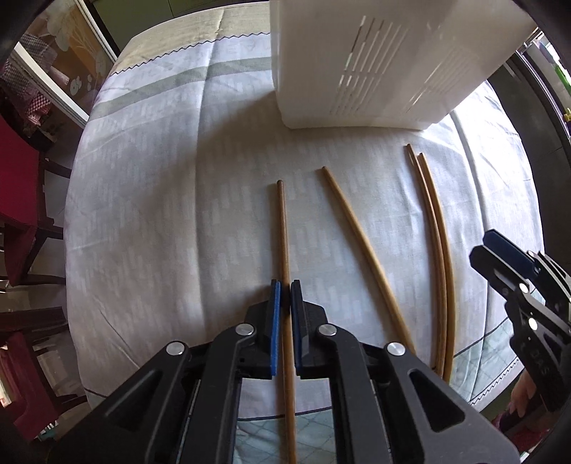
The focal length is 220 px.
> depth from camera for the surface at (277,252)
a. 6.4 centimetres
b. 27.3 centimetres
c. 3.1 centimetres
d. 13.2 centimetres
d
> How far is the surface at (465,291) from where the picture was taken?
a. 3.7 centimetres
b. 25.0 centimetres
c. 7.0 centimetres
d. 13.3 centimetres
d
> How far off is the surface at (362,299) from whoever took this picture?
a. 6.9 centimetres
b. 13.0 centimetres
b
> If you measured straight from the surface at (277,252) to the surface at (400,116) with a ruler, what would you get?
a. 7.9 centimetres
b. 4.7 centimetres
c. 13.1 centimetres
c
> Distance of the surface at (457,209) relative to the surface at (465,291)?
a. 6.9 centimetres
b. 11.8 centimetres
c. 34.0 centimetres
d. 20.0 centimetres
a
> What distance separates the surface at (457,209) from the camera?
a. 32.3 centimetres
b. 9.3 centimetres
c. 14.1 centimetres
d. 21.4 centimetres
c
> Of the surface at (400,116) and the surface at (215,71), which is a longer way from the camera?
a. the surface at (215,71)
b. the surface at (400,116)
a
